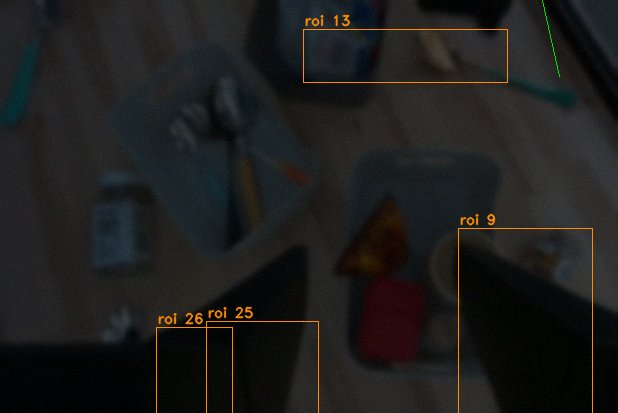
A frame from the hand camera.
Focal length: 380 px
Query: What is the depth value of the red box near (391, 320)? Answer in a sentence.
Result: The camera is 31.2 cm from the red box near (391, 320).
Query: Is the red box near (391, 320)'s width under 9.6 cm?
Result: yes
